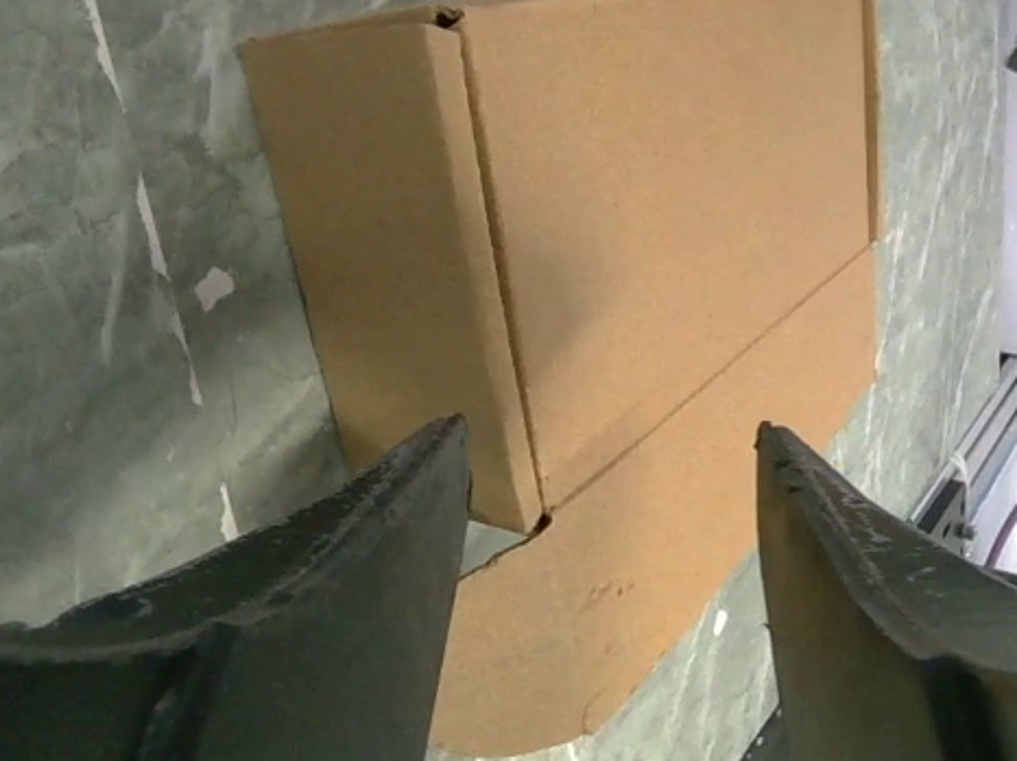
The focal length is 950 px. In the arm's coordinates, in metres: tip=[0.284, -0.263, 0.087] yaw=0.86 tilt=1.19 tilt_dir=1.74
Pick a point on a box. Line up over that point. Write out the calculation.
Box: pixel (572, 158)
Where the gripper would land: (372, 403)
Gap right in the picture: about 0.016 m
Gap up in the picture: about 0.046 m
Picture right, in the arm's axes = (cos(yaw), sin(yaw)) = (cos(0.86), sin(0.86)) = (0.652, 0.758)
Picture up, in the arm's axes = (-sin(yaw), cos(yaw)) = (-0.758, 0.652)
Move = gap right * picture right + gap up * picture up = 0.016 * (0.652, 0.758) + 0.046 * (-0.758, 0.652) = (-0.024, 0.042) m
Goal = tip + move = (0.284, -0.263) + (-0.024, 0.042) = (0.260, -0.221) m
Distance to move = sqrt((-0.024)^2 + 0.042^2) = 0.048 m
Lined up already (within 0.02 m)? 0.048 >= 0.02, so no
